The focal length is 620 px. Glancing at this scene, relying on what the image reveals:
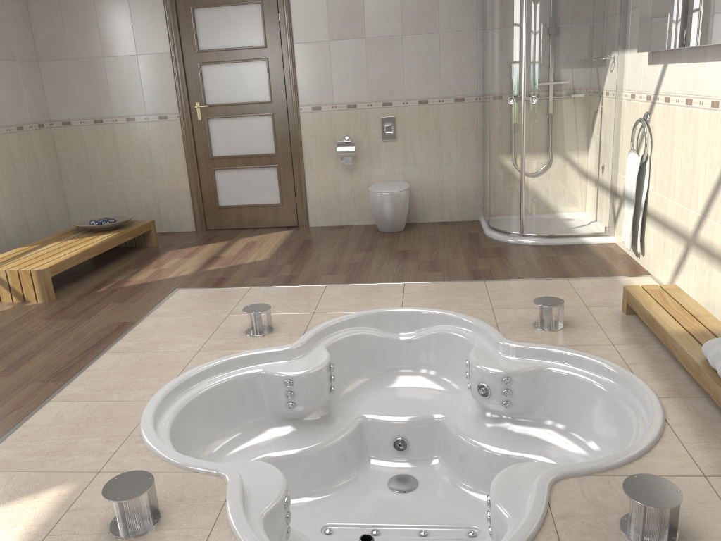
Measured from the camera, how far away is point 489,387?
2873 mm

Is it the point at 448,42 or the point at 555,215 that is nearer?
the point at 555,215

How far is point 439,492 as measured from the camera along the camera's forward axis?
2.95 meters

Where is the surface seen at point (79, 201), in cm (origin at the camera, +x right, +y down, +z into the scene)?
(-262, -64, 582)

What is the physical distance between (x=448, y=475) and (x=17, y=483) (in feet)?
6.14

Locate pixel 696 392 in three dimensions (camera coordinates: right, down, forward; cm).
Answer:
(131, 48, 244)

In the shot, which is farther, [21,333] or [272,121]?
[272,121]

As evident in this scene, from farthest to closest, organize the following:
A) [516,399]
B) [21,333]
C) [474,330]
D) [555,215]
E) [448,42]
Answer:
[448,42], [555,215], [21,333], [474,330], [516,399]

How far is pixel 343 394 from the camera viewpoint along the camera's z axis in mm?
3343

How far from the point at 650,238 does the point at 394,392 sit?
1.85 meters

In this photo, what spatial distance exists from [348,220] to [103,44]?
259cm

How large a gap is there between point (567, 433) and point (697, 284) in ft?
3.52

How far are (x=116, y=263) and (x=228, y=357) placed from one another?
2326 millimetres

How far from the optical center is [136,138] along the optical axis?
18.3ft

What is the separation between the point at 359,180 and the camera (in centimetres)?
551

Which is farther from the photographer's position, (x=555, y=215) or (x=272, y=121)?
(x=272, y=121)

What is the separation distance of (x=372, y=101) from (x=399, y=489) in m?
3.39

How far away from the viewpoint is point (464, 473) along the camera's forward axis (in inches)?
117

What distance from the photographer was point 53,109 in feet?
18.3

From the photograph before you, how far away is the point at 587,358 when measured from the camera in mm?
2747

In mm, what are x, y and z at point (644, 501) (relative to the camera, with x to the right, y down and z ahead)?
(755, 613, 1660)

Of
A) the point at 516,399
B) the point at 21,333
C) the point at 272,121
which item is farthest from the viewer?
the point at 272,121

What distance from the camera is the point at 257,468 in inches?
87.3
